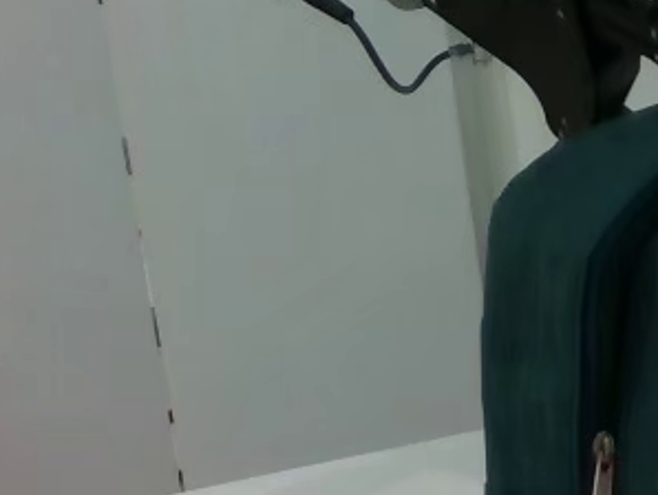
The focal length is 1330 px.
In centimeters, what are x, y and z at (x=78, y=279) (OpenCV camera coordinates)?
(-23.3, 3.0, 126.7)

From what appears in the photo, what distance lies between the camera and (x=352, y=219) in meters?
1.272

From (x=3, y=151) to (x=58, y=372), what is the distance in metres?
0.213

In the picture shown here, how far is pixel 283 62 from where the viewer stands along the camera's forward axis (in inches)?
48.86

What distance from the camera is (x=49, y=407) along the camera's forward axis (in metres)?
1.283

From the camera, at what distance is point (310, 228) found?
127.1cm

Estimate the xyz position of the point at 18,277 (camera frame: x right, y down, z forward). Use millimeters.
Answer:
(-286, 27, 1261)

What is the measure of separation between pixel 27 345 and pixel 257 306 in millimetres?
215

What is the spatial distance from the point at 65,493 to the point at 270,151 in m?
0.380

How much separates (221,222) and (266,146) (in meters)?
0.082

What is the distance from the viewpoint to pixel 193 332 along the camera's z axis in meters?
1.281

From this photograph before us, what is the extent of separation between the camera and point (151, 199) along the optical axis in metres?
1.256

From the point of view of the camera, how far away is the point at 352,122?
49.48 inches

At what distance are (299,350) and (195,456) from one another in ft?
0.466

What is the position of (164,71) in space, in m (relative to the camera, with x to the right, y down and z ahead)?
(-0.151, -0.161, 1.236)

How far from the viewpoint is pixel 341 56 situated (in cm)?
124.6

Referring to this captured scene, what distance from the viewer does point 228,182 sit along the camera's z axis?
1.258 metres

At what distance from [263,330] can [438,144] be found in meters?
0.244
